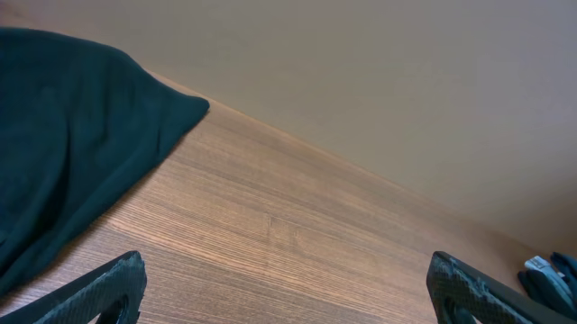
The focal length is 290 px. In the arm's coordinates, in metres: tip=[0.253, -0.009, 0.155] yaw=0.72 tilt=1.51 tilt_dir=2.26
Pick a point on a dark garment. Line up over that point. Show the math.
Dark garment: pixel (95, 121)
Spot straight below the gripper: below the image
Error right in the image ≈ -0.176 m
Error up in the image ≈ 0.251 m
Image right, in the arm's axes = (cos(yaw), sin(yaw)) = (cos(0.72), sin(0.72)) = (0.752, 0.659)
Image up, in the arm's axes = (-sin(yaw), cos(yaw)) = (-0.659, 0.752)
Move = error right * image right + error up * image up = -0.176 * (0.752, 0.659) + 0.251 * (-0.659, 0.752) = (-0.298, 0.073) m
New position = tip + move = (0.253, -0.009) + (-0.298, 0.073) = (-0.045, 0.064) m
Length of the move = sqrt((-0.298)^2 + 0.073^2) = 0.307 m
Lined up to begin with (within 0.02 m)? 0.307 >= 0.02, so no
